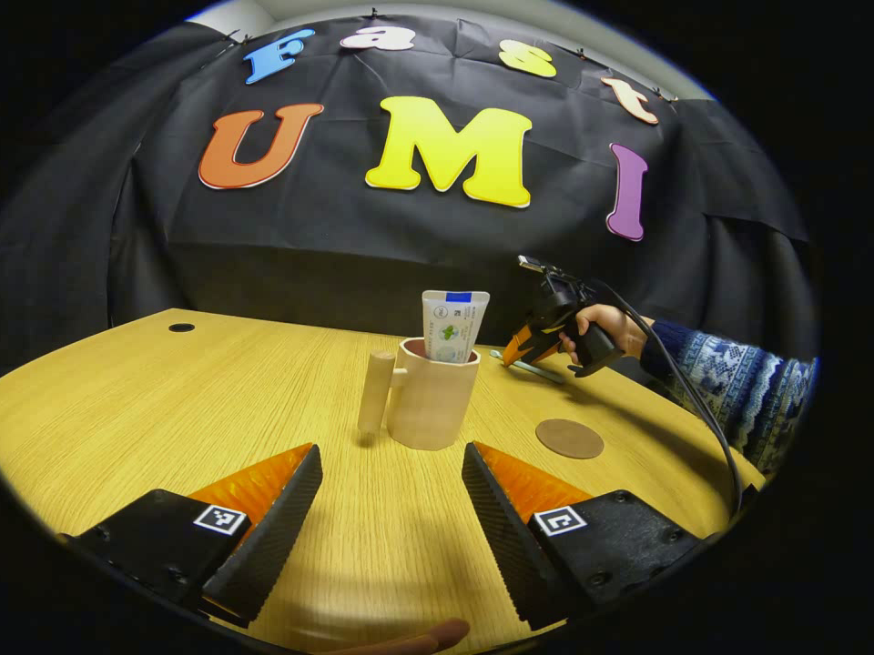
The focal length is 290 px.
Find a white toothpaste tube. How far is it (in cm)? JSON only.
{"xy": [452, 307], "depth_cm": 19.4}
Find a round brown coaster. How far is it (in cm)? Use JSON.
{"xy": [569, 438], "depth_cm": 26.5}
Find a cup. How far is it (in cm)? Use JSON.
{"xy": [431, 385], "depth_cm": 21.7}
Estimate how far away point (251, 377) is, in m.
0.30
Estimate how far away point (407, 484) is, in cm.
18.4
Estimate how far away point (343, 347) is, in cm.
46.2
